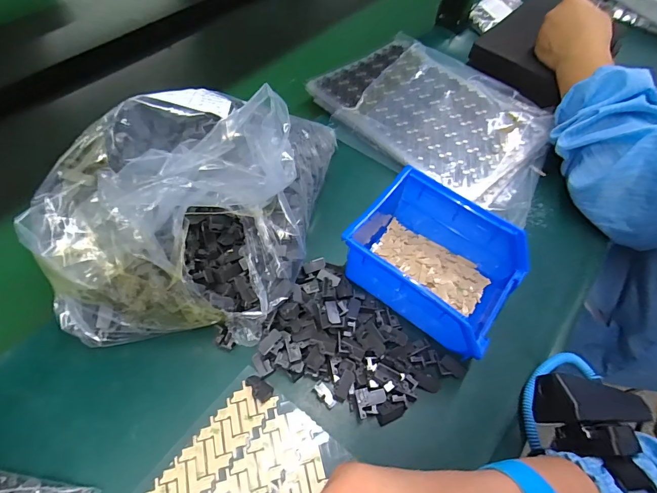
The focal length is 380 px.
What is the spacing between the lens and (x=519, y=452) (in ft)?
0.955

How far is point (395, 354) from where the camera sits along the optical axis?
1.027 ft

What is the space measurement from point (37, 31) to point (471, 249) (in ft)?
2.620

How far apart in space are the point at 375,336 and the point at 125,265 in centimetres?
19.7

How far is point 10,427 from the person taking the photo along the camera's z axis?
0.881 ft

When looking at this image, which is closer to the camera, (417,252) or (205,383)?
(205,383)

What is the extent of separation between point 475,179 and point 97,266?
0.374m

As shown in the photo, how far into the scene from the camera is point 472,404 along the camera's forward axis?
31.1cm

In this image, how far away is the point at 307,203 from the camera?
33.5 centimetres

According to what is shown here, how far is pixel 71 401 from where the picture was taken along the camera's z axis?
0.280 metres

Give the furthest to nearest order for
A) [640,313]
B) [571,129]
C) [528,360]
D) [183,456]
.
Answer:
[640,313]
[571,129]
[528,360]
[183,456]

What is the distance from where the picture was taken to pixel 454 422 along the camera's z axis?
299 mm

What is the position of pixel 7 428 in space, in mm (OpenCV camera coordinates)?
(-228, 129, 268)

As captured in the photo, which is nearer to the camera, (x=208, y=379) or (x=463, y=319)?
(x=463, y=319)

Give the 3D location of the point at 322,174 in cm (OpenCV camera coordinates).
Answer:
(-0.6, -7.2, 38.0)

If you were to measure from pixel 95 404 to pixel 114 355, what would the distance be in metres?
0.037

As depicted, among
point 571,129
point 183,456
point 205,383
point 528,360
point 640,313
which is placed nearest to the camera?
point 183,456

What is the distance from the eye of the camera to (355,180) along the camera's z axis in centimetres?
41.4

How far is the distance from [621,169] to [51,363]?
53.9cm

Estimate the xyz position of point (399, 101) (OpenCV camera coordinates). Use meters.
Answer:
(0.091, -0.186, 0.485)

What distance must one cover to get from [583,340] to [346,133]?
51.6cm

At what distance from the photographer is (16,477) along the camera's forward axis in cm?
25.0

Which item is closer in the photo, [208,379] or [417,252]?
[208,379]
